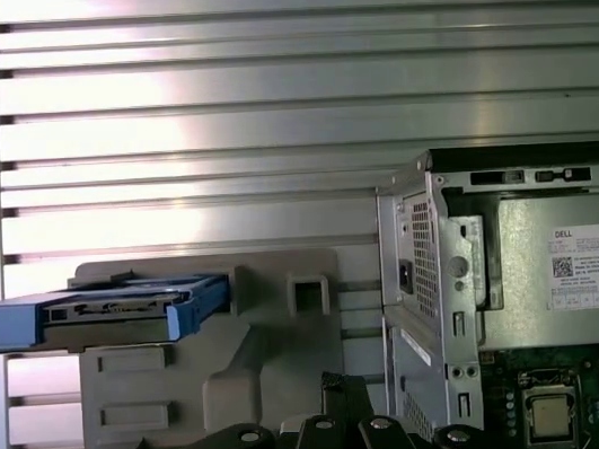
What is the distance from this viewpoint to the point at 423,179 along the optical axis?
237mm

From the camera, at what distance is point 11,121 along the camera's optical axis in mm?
390

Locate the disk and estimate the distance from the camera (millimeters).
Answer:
[104, 314], 227 millimeters

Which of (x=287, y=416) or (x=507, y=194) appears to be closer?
(x=507, y=194)

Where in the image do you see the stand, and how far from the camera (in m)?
(237, 369), 0.252 m

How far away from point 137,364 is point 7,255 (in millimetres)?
148

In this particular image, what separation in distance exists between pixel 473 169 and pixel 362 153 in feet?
0.58

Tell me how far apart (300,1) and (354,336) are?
29.4cm

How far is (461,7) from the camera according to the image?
0.38 meters

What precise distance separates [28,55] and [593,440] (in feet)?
1.89

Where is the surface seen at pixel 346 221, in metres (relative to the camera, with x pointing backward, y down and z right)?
(-0.381, -0.002, 0.041)

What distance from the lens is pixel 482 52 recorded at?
382mm

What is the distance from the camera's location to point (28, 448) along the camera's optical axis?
1.253 ft

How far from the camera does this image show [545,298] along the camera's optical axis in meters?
0.22

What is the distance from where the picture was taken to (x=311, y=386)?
37.3cm

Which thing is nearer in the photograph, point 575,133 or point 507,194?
point 507,194

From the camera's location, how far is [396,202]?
358mm

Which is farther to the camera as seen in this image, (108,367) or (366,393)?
(108,367)

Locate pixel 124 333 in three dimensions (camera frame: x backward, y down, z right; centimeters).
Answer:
(-22.6, 5.4, -8.7)
